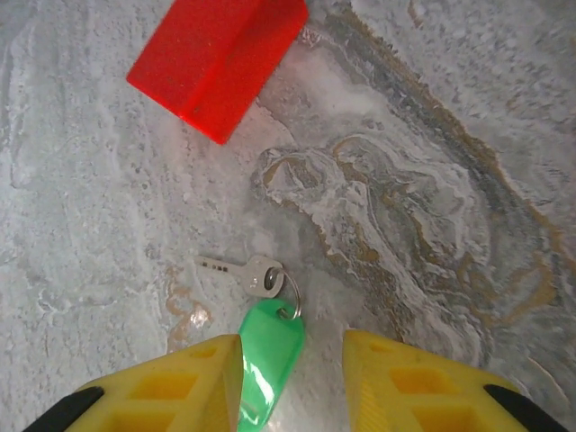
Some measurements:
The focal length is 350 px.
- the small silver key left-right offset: Left by 1.2 centimeters
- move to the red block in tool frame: Left by 2.6 centimeters, up by 7.0 centimeters and forward by 5.0 centimeters
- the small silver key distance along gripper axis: 3.2 centimeters
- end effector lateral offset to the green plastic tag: Left by 0.6 centimeters
